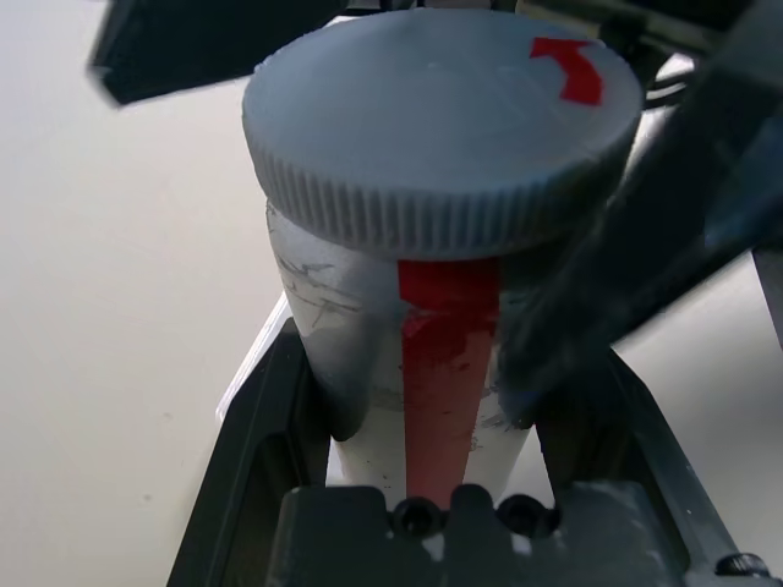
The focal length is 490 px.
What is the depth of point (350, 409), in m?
0.089
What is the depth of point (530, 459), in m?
0.225
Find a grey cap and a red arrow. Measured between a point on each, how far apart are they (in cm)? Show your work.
Grey cap: at (425, 133), depth: about 5.6 cm
Red arrow: at (582, 88), depth: about 6.0 cm
Offset in the image plane: about 2.1 cm
Depth offset = 6.0 - 5.6 = 0.4 cm
Total distance = sqrt(offset in the image plane^2 + depth offset^2) = sqrt(2.1^2 + 0.4^2) = 2.1 cm
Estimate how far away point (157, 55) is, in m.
0.081
